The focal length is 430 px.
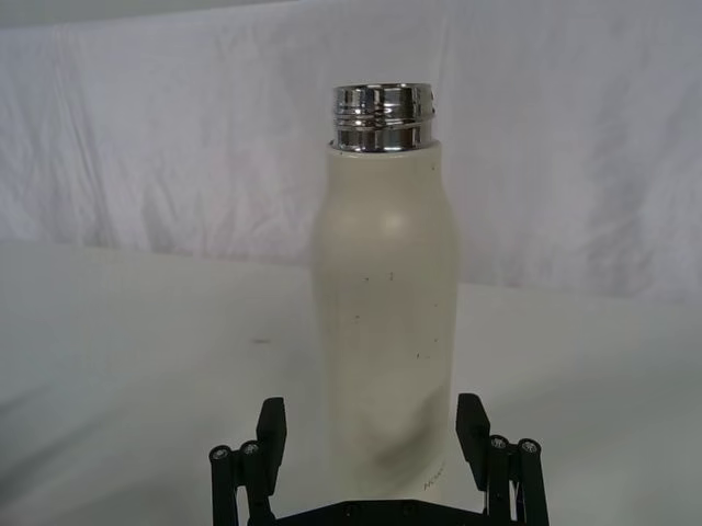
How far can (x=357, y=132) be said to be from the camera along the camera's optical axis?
158 mm

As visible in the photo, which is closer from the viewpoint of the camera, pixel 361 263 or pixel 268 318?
pixel 361 263

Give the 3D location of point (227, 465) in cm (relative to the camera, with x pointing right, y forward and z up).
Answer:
(-4.3, 14.4, -6.6)

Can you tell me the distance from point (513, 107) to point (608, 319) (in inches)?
9.54

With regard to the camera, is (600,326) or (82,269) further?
(82,269)

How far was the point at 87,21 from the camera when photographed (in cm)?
58.4

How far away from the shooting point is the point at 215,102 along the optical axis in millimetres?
565

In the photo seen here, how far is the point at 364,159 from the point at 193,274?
0.459 metres

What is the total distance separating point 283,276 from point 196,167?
0.218 meters

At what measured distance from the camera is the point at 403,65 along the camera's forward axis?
1.570 ft

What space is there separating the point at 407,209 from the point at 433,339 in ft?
0.188

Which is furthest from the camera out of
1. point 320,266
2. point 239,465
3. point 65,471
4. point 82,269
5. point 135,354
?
point 82,269

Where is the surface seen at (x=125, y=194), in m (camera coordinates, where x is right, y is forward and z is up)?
(-0.358, 0.671, 0.118)

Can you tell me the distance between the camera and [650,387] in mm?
334

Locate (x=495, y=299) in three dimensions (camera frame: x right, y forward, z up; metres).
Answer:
(0.154, 0.472, -0.033)

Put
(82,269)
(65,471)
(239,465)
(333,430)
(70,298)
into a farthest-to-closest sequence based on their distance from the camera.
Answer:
(82,269) > (70,298) > (65,471) > (333,430) > (239,465)

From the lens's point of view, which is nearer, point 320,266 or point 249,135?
point 320,266

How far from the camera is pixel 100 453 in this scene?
0.297 metres

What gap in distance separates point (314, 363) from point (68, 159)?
56.9 cm

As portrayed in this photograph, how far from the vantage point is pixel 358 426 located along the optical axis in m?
0.196

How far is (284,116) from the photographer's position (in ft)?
1.784

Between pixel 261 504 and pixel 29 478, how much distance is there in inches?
9.49

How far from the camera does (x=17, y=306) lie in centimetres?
50.4
